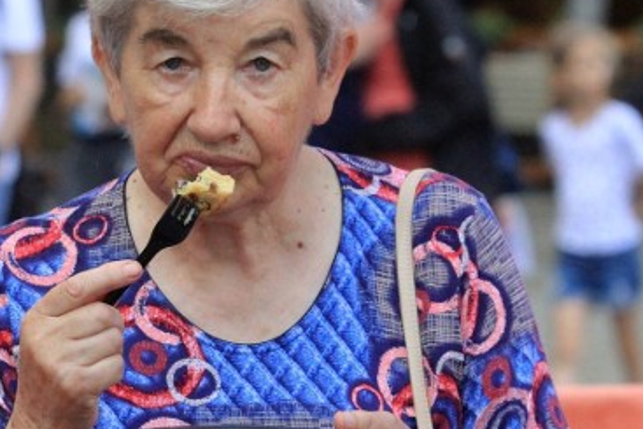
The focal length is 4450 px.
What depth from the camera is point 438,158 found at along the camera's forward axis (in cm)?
1461

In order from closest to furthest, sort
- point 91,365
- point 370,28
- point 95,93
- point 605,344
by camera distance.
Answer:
1. point 91,365
2. point 370,28
3. point 95,93
4. point 605,344

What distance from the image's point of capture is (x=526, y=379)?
17.8ft

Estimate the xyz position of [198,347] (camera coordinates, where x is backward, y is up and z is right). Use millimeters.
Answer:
(-5334, -160, -147)

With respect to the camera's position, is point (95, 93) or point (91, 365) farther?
point (95, 93)

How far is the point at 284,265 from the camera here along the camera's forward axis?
546cm

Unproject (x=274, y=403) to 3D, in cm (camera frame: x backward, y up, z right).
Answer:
(-526, -22, -6)

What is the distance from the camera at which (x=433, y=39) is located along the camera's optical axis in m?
14.6

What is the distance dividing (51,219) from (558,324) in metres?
13.3

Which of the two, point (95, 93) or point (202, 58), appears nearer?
point (202, 58)

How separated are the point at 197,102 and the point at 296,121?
0.54 feet

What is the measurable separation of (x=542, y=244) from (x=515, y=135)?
9.09 m

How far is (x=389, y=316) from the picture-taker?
5381 millimetres

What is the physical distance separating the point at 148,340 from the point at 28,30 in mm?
11852

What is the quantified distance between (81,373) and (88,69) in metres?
12.6

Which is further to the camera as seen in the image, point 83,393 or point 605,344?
point 605,344

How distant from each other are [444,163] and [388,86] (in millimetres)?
313

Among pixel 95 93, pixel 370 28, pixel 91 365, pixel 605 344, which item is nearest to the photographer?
pixel 91 365

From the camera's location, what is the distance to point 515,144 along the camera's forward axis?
40990 millimetres

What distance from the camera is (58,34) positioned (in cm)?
3848

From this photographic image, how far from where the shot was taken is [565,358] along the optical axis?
18.6 m

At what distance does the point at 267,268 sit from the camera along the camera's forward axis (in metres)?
5.45

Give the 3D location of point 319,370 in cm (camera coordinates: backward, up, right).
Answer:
(-530, -19, 0)
